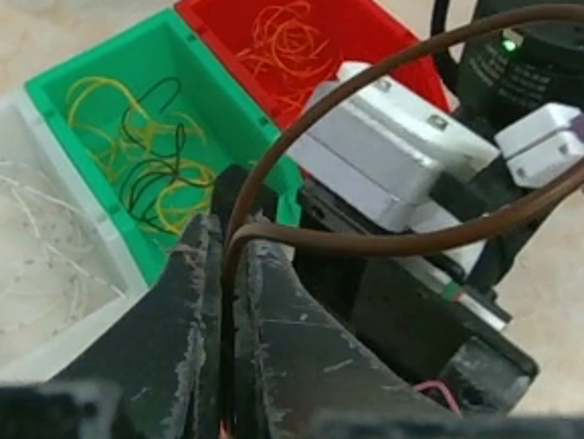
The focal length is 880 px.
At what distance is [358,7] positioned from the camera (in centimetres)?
62.5

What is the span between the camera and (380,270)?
0.953ft

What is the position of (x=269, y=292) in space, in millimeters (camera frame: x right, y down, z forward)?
(-3, 9, 109)

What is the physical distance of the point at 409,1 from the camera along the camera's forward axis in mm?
719

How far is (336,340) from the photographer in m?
0.095

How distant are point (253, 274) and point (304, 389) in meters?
0.037

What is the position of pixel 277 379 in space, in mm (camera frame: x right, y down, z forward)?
(-2, 14, 82)

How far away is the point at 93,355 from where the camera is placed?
0.294 feet

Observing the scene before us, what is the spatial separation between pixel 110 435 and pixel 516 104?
0.281 metres

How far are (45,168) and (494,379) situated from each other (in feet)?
1.344

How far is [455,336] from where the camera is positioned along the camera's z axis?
27.9 cm

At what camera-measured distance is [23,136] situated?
58.8 centimetres

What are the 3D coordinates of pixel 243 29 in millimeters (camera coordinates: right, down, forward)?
(-38, -144, 650)

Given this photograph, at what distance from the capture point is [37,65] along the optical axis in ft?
2.259

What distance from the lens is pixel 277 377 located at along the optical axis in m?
0.083
